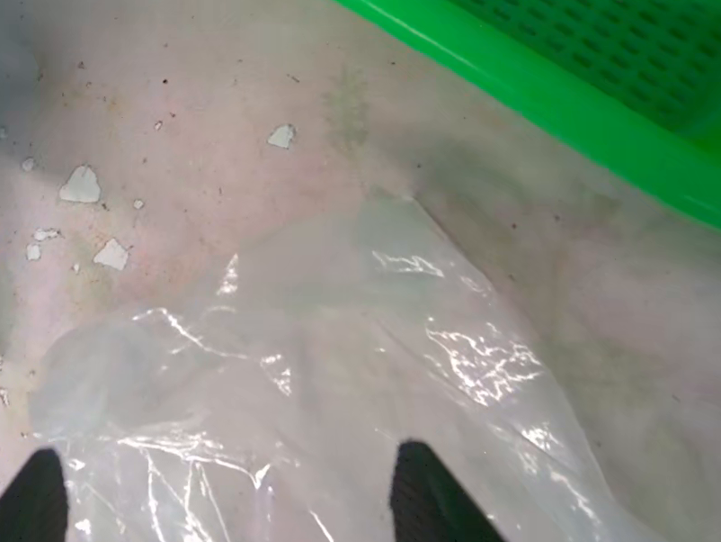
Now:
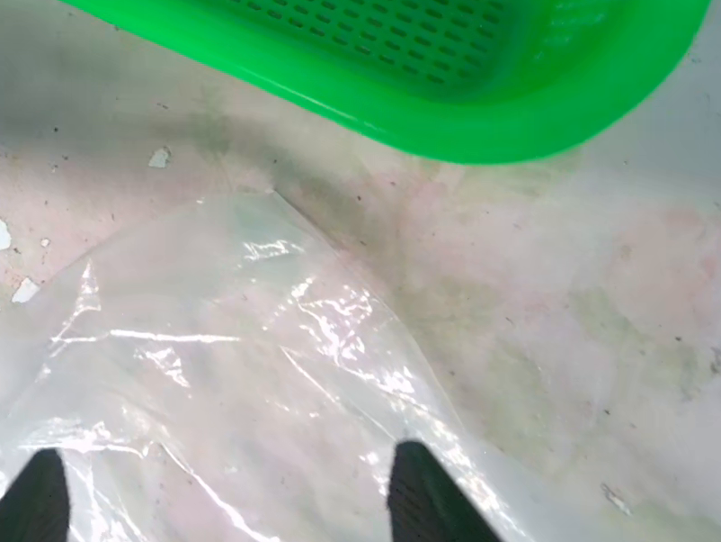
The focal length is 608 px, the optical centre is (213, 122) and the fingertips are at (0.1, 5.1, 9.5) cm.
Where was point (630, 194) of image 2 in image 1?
out of view
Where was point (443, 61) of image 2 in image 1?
[642, 89]
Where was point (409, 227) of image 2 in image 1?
[569, 270]
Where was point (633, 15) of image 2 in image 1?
out of view
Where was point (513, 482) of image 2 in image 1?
out of view
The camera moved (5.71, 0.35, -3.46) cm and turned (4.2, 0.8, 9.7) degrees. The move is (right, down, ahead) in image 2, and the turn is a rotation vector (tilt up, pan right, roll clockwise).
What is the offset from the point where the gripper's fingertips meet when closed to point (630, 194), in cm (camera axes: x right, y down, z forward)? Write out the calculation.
In image 1: out of view, so can't triangulate
Depth ≈ 24.6 cm
Right of the camera ≈ 16.9 cm
Down from the camera ≈ 2.7 cm
From the fingertips = (right, down, depth) - fingertips = (16.9, 2.7, 24.6) - (0.1, 5.1, 9.5) = (16.8, -2.4, 15.1) cm
Between the fingers? no
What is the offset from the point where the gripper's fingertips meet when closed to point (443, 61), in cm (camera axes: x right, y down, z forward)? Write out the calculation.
In image 1: (642, 89)
Lens distortion: small
Corrected for the turn = (642, 89) rotated by (-4.2, -0.8, -9.7) degrees = (619, 63)
Shift in x = 619 - 443 = 176 px
Pixels from centre = 619 - 213 = 406 px
Depth = (focal length * move right - pixels from centre * move ahead) / shift = (608 * 5.71 - 406 * (-3.46)) / 176 = (3471.68 - (-1404.76)) / 176 = 4876.44 / 176 = 27.7 cm
Right of the camera ≈ 10.5 cm
Down from the camera ≈ -2.6 cm
From the fingertips = (right, down, depth) - fingertips = (10.5, -2.6, 27.7) - (0.1, 5.1, 9.5) = (10.4, -7.7, 18.2) cm
Between the fingers? no
